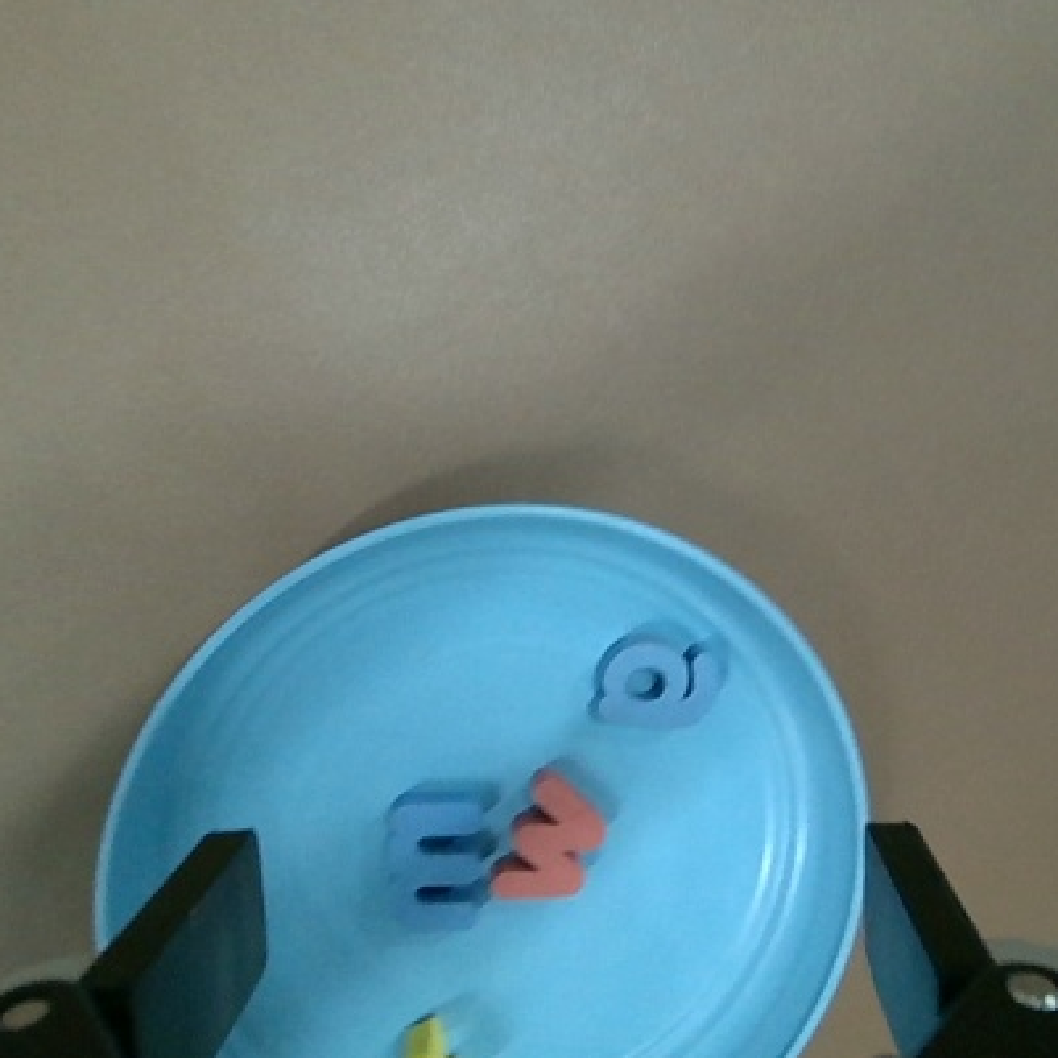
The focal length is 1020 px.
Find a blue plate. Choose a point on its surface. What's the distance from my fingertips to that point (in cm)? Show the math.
Where the fingertips would meet: pixel (566, 840), depth ≈ 16.4 cm
Blue plate: pixel (426, 655), depth ≈ 27.5 cm
Forward = object depth - fingertip depth = 27.5 - 16.4 = 11.1 cm
Right of the fingertips ≈ -4.5 cm
Down from the fingertips ≈ -0.9 cm
Straight-line distance = sqrt(forward^2 + right^2 + down^2) = sqrt(11.1^2 + (-4.5)^2 + (-0.9)^2) = 12.0 cm
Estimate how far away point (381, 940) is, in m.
0.279
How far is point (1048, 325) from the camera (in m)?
0.310
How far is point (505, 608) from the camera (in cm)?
27.7
